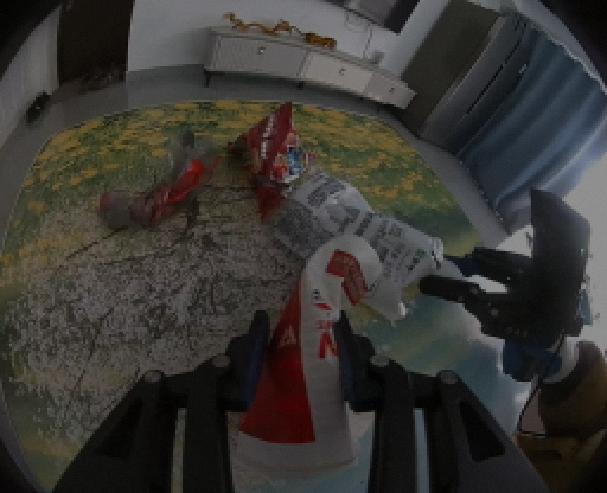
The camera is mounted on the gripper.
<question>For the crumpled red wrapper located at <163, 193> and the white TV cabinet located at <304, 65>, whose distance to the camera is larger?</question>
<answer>The white TV cabinet.</answer>
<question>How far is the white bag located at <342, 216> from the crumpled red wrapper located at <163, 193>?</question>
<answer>120 millimetres.</answer>
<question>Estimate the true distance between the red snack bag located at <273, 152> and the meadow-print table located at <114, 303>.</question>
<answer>148 millimetres.</answer>
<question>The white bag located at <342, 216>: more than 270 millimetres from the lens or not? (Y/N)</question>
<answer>N.</answer>
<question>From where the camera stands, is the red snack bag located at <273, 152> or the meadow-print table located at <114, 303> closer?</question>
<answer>The meadow-print table.</answer>
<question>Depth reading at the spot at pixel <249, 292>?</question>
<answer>144 millimetres.</answer>
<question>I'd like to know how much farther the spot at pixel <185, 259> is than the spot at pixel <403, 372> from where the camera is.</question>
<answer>72 millimetres.</answer>
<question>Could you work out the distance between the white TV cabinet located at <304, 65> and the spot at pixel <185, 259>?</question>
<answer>1693 millimetres.</answer>
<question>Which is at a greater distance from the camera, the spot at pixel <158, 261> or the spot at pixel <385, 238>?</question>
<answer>The spot at pixel <385, 238>.</answer>
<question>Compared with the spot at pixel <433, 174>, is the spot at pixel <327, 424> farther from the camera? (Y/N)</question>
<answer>N.</answer>
